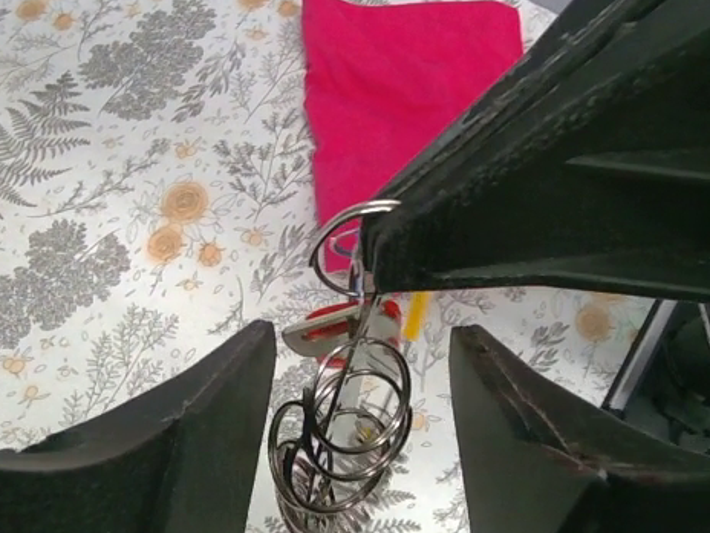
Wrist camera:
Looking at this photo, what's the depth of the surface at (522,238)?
10.0 centimeters
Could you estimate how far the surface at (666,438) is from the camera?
41.6 centimeters
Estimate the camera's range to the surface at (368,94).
52.5 centimeters
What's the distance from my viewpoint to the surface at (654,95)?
8.5 centimeters
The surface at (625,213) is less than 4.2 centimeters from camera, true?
no
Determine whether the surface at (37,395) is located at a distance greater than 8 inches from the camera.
yes
